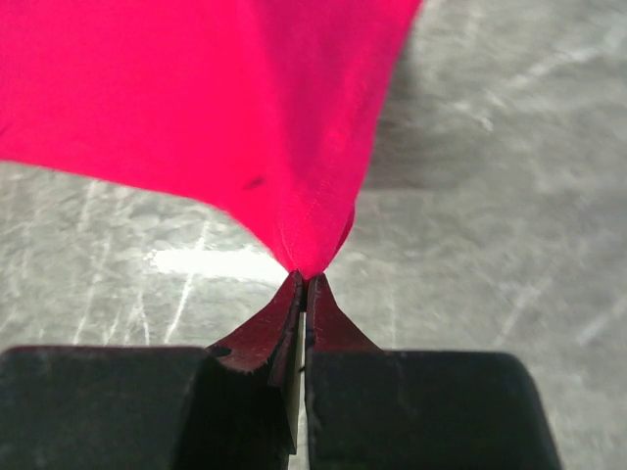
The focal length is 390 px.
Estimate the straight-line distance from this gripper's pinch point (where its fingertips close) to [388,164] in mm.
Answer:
139

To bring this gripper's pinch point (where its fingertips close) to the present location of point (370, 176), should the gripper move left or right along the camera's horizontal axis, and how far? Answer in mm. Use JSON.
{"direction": "right", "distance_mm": 39}

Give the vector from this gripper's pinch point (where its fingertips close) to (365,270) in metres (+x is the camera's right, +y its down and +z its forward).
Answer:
(0.037, 0.009, 0.127)

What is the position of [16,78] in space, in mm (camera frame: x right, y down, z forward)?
(-237, -120, 296)

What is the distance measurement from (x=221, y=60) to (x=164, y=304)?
19.5 cm

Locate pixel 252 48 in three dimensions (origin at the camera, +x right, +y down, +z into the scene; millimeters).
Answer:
(-44, -118, 246)

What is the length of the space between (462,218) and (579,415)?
0.16m

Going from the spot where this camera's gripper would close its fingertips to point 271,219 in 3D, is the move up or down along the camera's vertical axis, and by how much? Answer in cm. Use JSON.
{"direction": "up", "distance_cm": 2.8}

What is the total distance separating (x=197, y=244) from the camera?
301 millimetres

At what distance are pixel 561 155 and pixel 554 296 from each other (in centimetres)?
9.2

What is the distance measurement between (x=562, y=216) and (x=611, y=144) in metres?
0.05

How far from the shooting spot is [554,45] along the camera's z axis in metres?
0.23

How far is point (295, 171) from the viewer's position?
9.77 inches

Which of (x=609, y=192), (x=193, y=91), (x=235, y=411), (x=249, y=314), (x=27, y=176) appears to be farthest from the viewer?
(x=27, y=176)

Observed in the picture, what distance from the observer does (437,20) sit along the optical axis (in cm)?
23.9

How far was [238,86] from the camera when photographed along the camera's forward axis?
25.7cm

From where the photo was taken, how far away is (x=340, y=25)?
0.789ft

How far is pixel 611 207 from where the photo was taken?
23.7 cm

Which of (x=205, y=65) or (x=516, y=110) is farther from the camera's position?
(x=205, y=65)

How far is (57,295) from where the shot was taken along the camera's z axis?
0.34m

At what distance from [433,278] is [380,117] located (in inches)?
4.57

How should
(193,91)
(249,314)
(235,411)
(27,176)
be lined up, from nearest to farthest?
(235,411)
(193,91)
(249,314)
(27,176)

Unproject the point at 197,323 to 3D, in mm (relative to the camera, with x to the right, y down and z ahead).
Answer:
(-101, 74, 313)

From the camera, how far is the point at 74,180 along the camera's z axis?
1.031 feet

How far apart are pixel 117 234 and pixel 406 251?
0.760 ft

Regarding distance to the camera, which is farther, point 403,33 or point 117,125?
point 117,125

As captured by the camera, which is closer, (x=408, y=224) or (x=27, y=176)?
(x=408, y=224)
